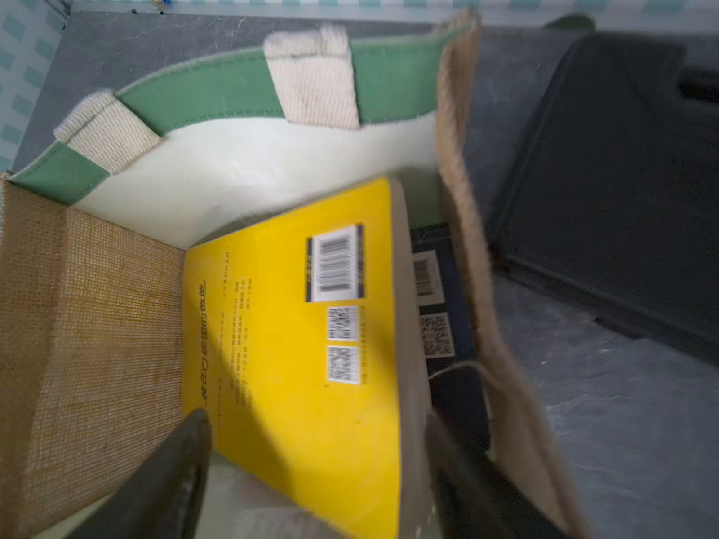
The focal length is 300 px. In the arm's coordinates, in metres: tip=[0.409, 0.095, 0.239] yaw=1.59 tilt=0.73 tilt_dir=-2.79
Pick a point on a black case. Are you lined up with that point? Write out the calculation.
Black case: at (623, 186)
Spot straight below the gripper: (348, 401)
Error right in the image ≈ 0.180 m
Error up in the image ≈ 0.126 m
Image right, in the arm's axes = (cos(yaw), sin(yaw)) = (cos(1.59), sin(1.59)) = (-0.019, 1.000)
Image up, in the arm's axes = (-sin(yaw), cos(yaw)) = (-1.000, -0.019)
Move = error right · image right + error up · image up = 0.180 · (-0.019, 1.000) + 0.126 · (-1.000, -0.019) = (-0.129, 0.178) m
Goal = tip + move = (0.409, 0.095) + (-0.129, 0.178) = (0.280, 0.273) m
Distance to move = √((-0.129)² + 0.178²) = 0.220 m
Lined up (within 0.02 m)? 0.220 ≥ 0.02, so no
